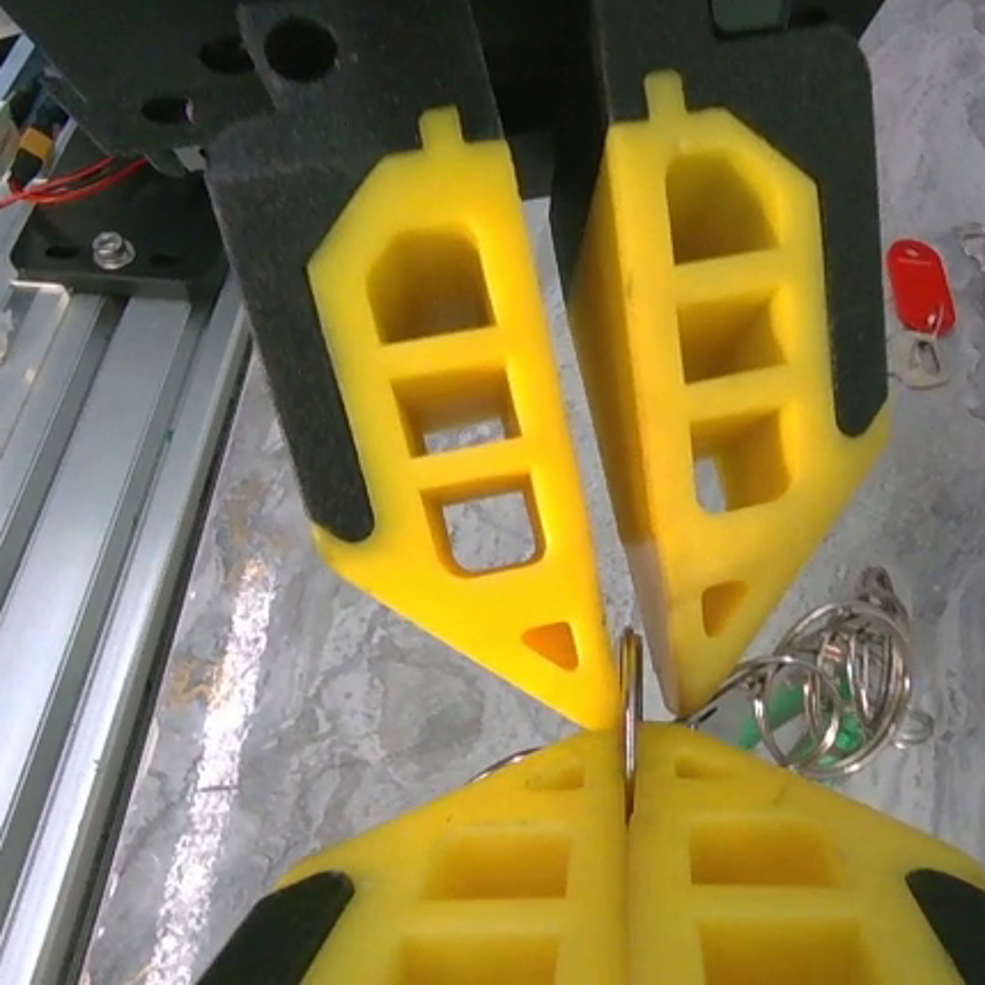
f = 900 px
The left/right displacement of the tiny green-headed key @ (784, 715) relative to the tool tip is 4 cm right.
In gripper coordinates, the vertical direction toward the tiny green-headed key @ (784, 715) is down.
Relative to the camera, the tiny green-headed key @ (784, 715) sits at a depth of 24 cm.
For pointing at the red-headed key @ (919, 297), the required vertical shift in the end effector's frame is down.
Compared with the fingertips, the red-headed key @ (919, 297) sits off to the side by 12 cm right.
